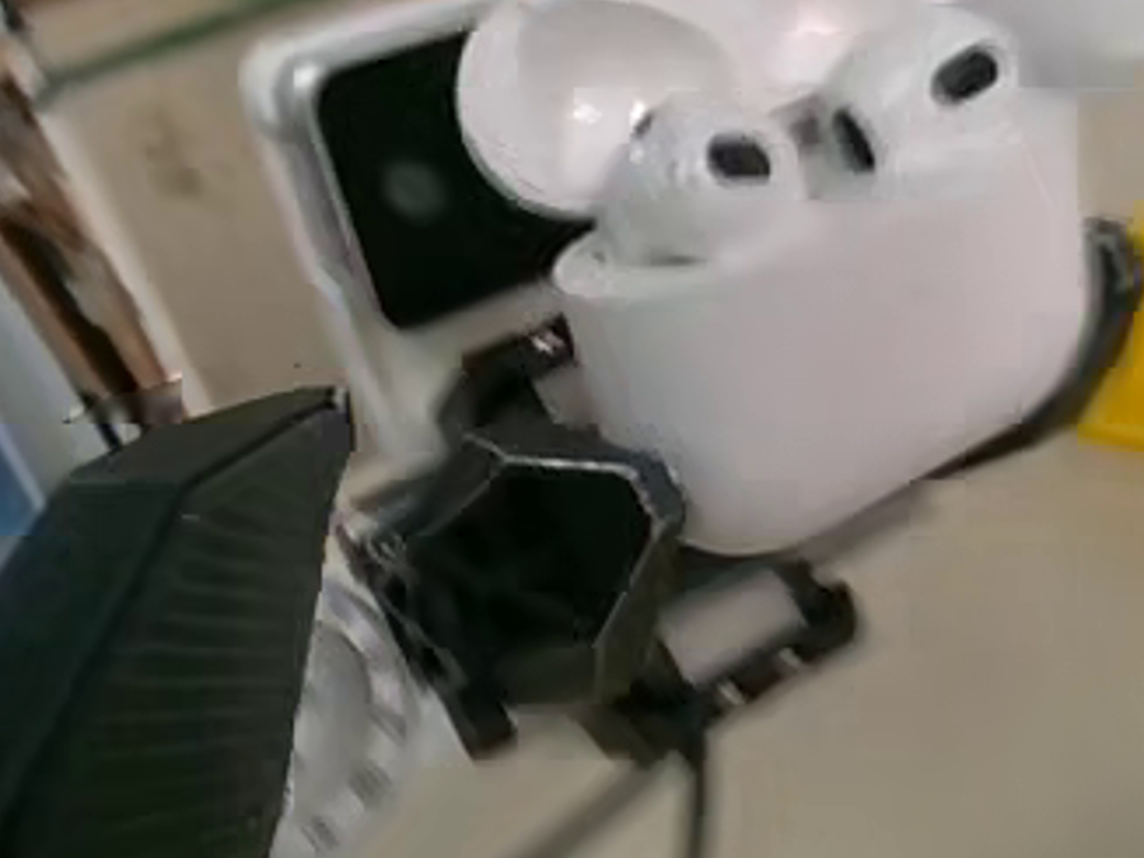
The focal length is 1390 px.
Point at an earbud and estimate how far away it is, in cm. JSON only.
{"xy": [925, 89], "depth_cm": 14.3}
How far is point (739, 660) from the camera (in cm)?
18.2
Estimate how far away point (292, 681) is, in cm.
8.6
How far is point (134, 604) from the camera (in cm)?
6.7
